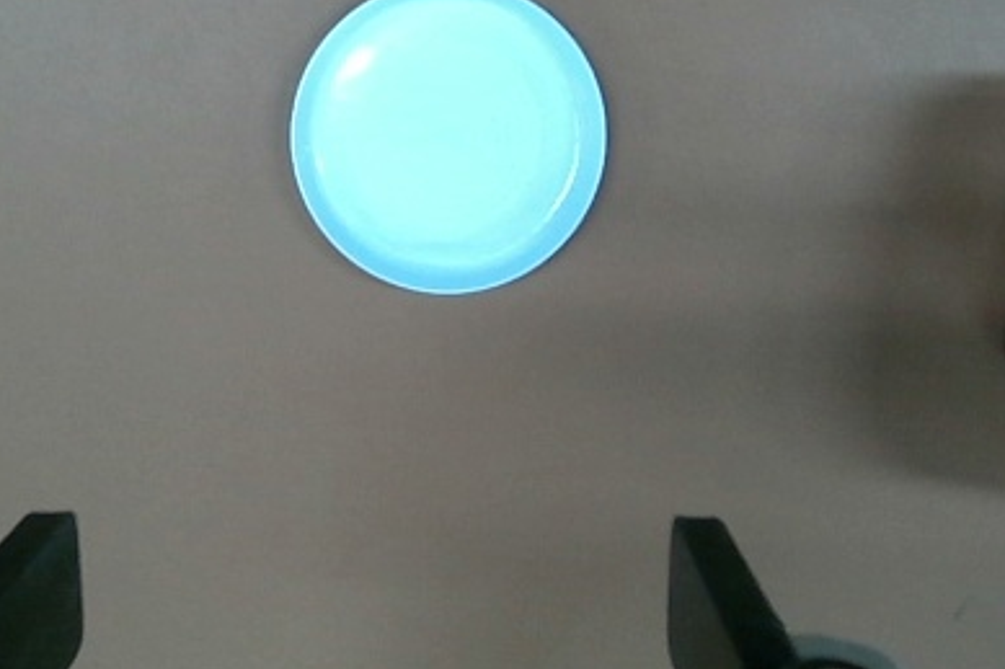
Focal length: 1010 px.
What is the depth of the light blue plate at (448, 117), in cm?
59.7
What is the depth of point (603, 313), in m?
0.619
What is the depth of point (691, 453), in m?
0.628
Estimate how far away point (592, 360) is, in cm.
62.2
